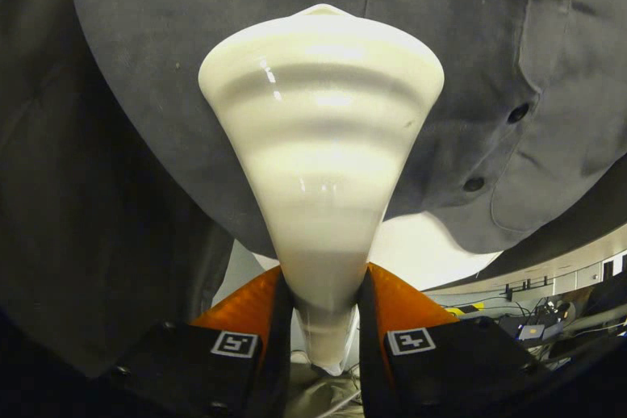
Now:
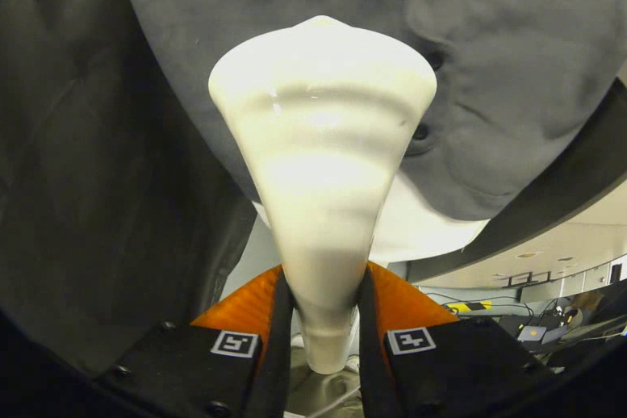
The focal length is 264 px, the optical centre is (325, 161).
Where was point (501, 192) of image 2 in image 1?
[530, 227]
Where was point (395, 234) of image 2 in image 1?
[413, 269]
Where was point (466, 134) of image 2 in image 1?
[516, 180]
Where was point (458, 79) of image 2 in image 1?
[529, 128]
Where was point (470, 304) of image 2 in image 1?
[462, 308]
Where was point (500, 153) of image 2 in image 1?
[542, 195]
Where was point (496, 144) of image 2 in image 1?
[541, 187]
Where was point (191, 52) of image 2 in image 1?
[171, 80]
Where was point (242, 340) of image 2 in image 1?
on the gripper
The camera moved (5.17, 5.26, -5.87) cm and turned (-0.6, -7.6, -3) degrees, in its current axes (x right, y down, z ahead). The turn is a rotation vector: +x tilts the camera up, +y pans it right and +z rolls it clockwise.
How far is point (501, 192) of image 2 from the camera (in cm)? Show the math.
Same point in image 1: (530, 227)
Lens distortion: too large to triangulate
Depth ≈ 24.8 cm
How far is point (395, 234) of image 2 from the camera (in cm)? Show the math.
Same point in image 1: (413, 269)
Lens distortion: too large to triangulate
Depth ≈ 36.4 cm
